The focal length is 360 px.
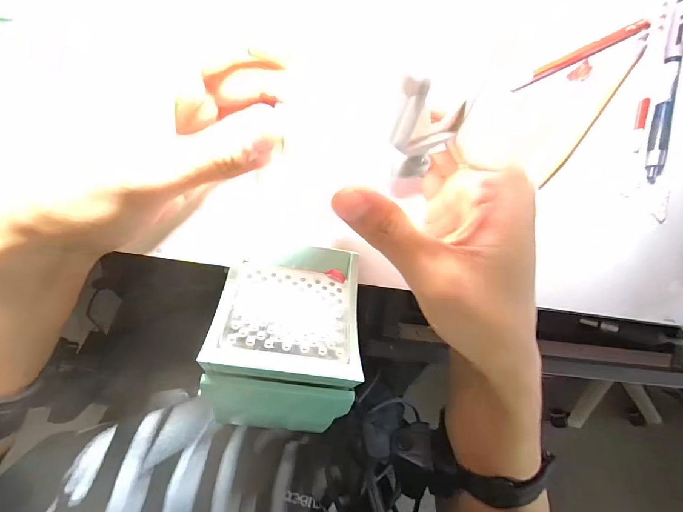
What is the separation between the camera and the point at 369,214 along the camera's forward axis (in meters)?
0.16

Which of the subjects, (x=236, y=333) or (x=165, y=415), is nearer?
(x=236, y=333)

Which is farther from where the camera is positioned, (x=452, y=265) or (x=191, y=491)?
(x=191, y=491)

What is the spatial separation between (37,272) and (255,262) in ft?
0.34

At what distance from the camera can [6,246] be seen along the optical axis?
0.15 meters

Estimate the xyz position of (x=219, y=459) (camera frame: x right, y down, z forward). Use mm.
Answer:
(-100, 167, 288)

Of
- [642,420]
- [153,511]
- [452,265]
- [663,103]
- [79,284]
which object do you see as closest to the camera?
[452,265]

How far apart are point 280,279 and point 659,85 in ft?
1.02

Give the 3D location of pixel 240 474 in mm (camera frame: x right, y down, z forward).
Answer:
(-83, 180, 289)

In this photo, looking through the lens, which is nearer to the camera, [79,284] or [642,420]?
[79,284]

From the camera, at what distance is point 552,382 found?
1.27 metres

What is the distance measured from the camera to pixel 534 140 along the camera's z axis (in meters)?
0.25

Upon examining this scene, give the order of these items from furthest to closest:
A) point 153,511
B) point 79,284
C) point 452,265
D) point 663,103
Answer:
point 663,103
point 153,511
point 79,284
point 452,265

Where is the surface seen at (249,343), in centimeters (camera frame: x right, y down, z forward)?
(-4.5, 4.2, 17.2)

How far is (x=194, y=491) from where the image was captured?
0.883 ft

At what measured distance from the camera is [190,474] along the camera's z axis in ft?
0.90

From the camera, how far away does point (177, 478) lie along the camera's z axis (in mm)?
268

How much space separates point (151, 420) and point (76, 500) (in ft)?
0.19

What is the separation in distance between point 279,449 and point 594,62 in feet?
1.29

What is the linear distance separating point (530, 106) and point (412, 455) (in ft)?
0.85

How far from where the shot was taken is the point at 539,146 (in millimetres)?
253

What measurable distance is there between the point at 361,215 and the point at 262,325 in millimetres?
76

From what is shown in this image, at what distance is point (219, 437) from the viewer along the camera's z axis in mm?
293
